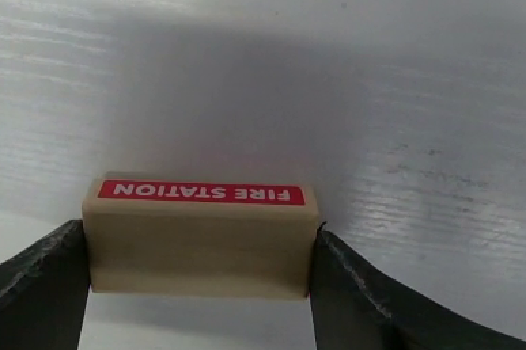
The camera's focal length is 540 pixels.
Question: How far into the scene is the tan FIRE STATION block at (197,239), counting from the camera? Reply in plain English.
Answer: The tan FIRE STATION block at (197,239) sits about 5.2 inches away.

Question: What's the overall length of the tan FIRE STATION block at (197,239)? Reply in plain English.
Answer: I'd put the tan FIRE STATION block at (197,239) at 2.2 inches.

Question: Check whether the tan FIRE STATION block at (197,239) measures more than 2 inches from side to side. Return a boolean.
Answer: false

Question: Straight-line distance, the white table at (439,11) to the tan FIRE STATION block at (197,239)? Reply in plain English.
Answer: I get 3.1 inches.

